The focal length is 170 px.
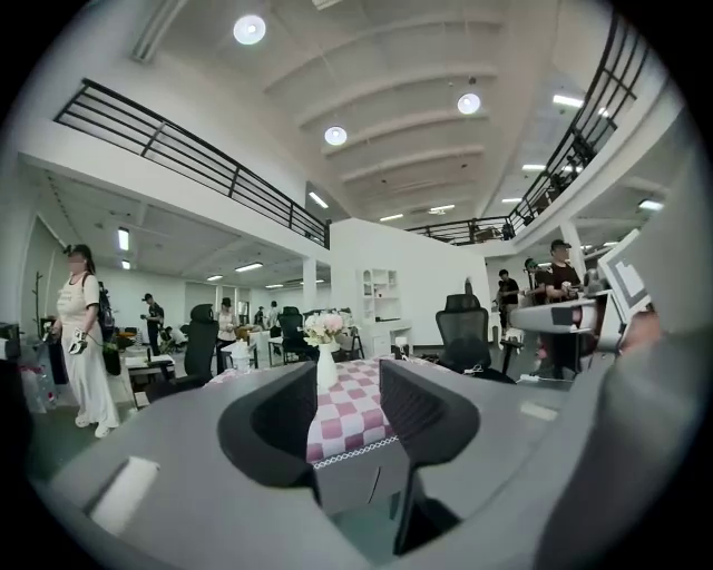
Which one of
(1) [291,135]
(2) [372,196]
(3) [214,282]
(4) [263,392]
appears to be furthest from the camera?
(2) [372,196]

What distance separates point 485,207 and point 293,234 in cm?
678.4

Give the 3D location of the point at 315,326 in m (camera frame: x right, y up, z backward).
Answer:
(-0.141, -0.183, -0.661)

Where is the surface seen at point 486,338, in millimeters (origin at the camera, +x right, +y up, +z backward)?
(1257, -531, -1261)

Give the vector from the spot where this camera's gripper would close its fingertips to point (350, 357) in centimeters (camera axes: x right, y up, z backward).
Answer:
(-1.2, -129.3, -269.8)

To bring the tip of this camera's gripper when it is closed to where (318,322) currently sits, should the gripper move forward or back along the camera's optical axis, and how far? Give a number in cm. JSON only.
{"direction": "forward", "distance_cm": 56.5}

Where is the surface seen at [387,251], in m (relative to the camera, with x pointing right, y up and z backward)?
(0.919, 0.780, -4.122)

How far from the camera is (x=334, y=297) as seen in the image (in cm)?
440.4

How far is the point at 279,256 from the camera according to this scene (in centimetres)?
414.0

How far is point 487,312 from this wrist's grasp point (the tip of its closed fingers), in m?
1.796

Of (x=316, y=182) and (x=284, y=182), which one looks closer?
(x=284, y=182)

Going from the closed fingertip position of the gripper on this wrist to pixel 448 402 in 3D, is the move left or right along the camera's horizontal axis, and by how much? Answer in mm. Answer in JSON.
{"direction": "right", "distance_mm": 35}

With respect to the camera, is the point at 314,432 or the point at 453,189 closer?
the point at 314,432

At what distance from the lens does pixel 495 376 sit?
3.254 feet

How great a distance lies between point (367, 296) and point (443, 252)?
2.129 metres

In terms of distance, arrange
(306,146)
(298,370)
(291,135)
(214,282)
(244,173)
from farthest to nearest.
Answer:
(214,282) > (306,146) > (291,135) > (244,173) > (298,370)

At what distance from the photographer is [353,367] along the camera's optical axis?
928 millimetres

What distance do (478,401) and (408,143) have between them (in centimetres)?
630.5

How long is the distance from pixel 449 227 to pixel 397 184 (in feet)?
8.497

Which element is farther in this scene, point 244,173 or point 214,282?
point 214,282

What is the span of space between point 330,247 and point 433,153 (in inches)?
181.97

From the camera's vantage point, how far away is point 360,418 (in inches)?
18.13

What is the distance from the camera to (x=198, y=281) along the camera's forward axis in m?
4.720

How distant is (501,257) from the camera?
14.026 feet

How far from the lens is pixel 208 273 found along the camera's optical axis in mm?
4587

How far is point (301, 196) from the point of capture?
13.746 feet

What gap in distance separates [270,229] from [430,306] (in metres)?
3.685
